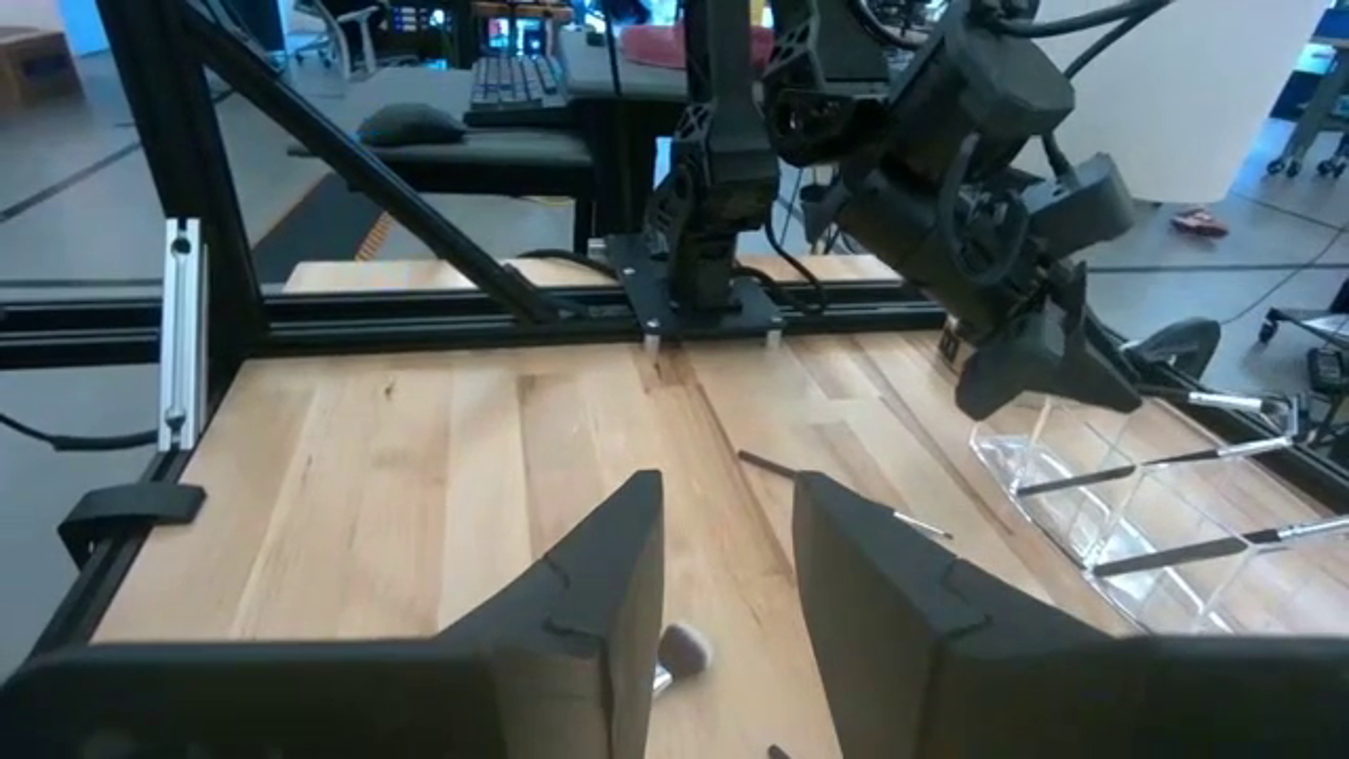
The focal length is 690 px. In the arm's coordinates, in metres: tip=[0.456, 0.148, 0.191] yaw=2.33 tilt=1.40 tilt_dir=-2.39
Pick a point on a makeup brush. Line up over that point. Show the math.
Makeup brush: at (686, 650)
Where the gripper would land: below the picture
Error right in the picture ≈ 0.010 m
Error up in the picture ≈ 0.124 m
Picture right, in the arm's axes = (cos(yaw), sin(yaw)) = (cos(2.33), sin(2.33)) = (-0.688, 0.725)
Picture up, in the arm's axes = (-sin(yaw), cos(yaw)) = (-0.725, -0.688)
Move = error right × picture right + error up × picture up = 0.010 × (-0.688, 0.725) + 0.124 × (-0.725, -0.688) = (-0.097, -0.078) m
Goal = tip + move = (0.456, 0.148) + (-0.097, -0.078) = (0.359, 0.070) m
Distance to move = √((-0.097)² + (-0.078)²) = 0.124 m
Lined up already (within 0.02 m)? 0.124 ≥ 0.02, so no
